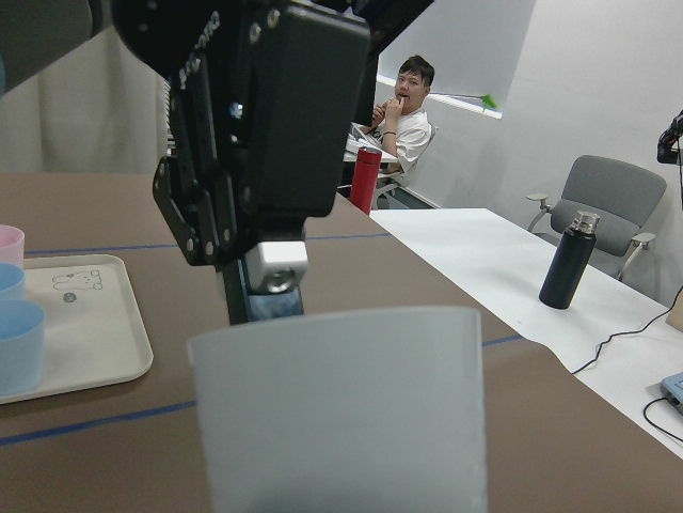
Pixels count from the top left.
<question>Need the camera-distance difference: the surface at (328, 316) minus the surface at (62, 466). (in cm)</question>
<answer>approximately -32.9 cm</answer>
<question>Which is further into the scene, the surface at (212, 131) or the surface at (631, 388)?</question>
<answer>the surface at (631, 388)</answer>
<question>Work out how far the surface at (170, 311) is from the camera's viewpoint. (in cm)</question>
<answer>approximately 70.2 cm</answer>
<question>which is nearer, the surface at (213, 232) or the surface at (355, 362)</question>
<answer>the surface at (355, 362)</answer>
